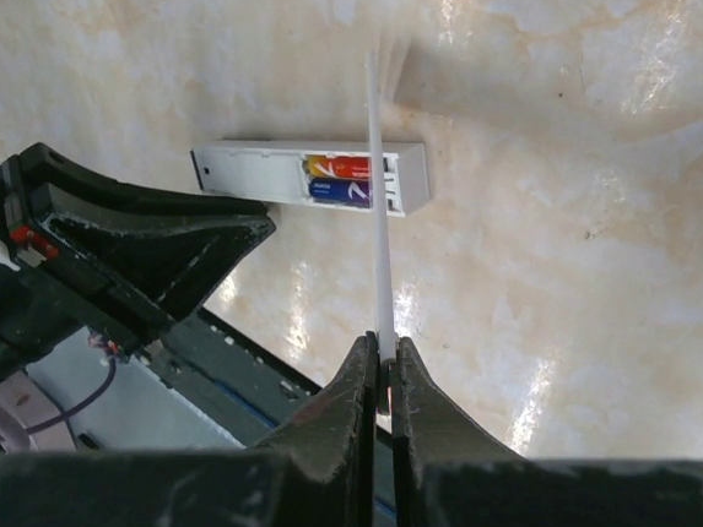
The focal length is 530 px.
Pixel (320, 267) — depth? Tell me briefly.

0.325 metres.

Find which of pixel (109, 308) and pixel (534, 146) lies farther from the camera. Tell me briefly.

Farther: pixel (109, 308)

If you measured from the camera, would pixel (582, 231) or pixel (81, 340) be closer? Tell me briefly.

Pixel (582, 231), I think.

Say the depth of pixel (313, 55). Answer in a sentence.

It's 0.264 metres away.

